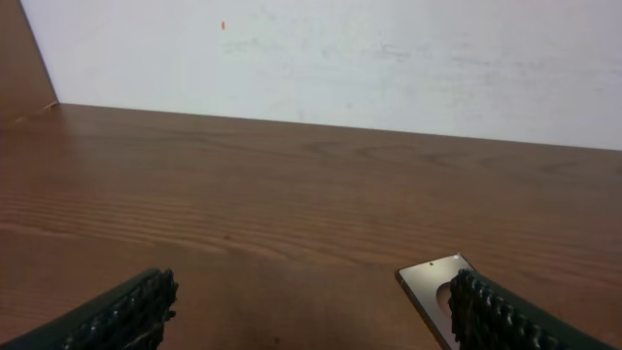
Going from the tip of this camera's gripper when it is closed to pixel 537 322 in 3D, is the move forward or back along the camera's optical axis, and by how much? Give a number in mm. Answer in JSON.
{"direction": "back", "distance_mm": 31}

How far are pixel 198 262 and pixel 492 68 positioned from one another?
1.829 feet

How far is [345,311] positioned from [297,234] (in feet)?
0.343

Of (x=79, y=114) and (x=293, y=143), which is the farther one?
(x=79, y=114)

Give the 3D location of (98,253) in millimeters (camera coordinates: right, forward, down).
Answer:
(-214, 311, 78)

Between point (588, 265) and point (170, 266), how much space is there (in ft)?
1.429

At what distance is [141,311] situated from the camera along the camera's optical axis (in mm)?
81

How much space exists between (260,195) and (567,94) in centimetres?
57.3

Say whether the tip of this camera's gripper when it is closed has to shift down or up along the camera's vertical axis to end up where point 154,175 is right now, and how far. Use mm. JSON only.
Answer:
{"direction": "up", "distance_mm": 34}

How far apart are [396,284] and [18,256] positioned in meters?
0.364

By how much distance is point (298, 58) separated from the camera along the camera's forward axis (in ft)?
1.829

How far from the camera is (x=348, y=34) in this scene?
53.2 cm

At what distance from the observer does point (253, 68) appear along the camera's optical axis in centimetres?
57.1

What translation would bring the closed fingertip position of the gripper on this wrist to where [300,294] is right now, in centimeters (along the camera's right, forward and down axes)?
(-1.1, 19.1, 7.4)

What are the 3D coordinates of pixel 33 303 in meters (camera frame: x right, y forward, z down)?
(-0.234, 0.261, 0.107)

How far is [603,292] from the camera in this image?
1.011 ft

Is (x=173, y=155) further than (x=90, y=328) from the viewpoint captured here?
Yes

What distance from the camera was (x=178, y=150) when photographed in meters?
0.499

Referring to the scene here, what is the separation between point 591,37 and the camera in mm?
513

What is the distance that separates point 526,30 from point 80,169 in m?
0.717

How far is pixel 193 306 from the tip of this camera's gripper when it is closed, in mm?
215

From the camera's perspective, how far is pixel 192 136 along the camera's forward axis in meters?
0.542

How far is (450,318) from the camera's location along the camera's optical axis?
0.267 meters

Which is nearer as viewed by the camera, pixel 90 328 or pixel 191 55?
pixel 90 328

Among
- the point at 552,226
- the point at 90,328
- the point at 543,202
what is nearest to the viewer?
the point at 90,328

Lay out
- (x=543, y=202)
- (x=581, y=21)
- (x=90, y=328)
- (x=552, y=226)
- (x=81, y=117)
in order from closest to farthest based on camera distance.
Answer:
(x=90, y=328) < (x=552, y=226) < (x=543, y=202) < (x=581, y=21) < (x=81, y=117)

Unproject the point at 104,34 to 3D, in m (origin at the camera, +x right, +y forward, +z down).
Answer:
(-0.373, 0.558, -0.252)
